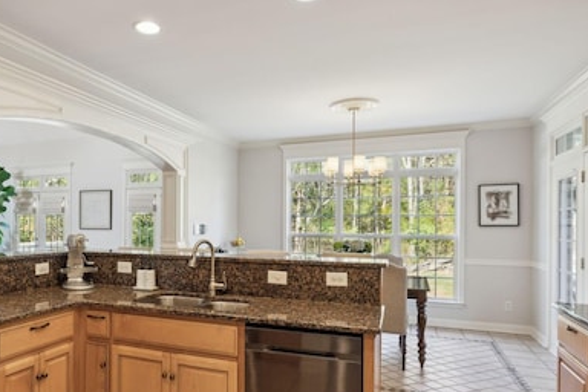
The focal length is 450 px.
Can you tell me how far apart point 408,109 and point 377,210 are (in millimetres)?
1830

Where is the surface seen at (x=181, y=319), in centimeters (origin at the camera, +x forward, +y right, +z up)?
(235, -63, -68)

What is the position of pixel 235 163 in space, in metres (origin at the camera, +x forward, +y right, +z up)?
(7.08, -0.98, 0.52)

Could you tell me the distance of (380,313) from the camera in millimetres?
2509

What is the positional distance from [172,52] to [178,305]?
1.95m

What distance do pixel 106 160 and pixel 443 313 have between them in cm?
545

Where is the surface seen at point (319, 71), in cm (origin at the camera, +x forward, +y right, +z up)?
(399, 18, 106)

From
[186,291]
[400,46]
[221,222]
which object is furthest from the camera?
[221,222]

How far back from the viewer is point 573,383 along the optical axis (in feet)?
8.61

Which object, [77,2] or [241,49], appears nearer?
[77,2]

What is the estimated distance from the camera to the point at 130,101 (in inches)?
170

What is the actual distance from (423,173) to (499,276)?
165 centimetres

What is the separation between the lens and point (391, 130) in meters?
6.53

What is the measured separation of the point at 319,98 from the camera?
4.86 meters

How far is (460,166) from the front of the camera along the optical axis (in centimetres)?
642

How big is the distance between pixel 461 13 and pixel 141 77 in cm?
254

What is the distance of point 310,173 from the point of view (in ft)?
23.3

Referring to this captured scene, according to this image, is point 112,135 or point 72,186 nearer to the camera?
point 112,135

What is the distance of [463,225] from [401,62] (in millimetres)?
3217

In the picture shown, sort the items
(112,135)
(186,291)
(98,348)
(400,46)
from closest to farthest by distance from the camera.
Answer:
(98,348) < (186,291) < (400,46) < (112,135)

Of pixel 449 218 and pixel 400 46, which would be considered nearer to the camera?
pixel 400 46

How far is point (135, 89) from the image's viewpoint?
4.21 meters

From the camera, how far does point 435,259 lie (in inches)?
258
